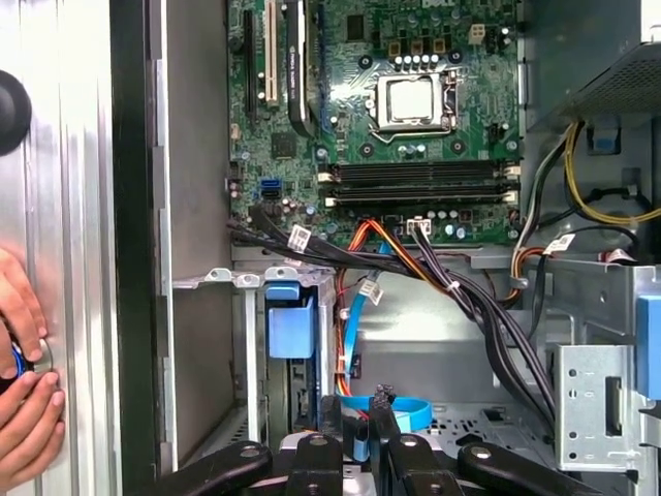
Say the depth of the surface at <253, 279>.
Approximately 213 mm.
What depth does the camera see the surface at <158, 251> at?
Roughly 208 mm from the viewpoint.
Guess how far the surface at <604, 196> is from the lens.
That's 335 mm.
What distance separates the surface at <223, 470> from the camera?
Close to 95 mm.
